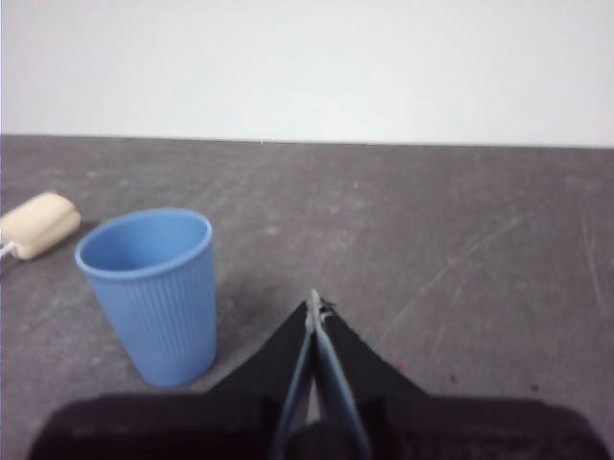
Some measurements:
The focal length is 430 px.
Which is nearest the camera out of the cup near <153, 292> and the spot at pixel <387, 137>? Answer: the cup near <153, 292>
What distance is the spot at pixel <247, 196> from the camera at? In centimetres, please. Answer: approx. 58.0cm
Pick the farther one: the spot at pixel <305, 116> or the spot at pixel <29, 302>. Answer: the spot at pixel <305, 116>
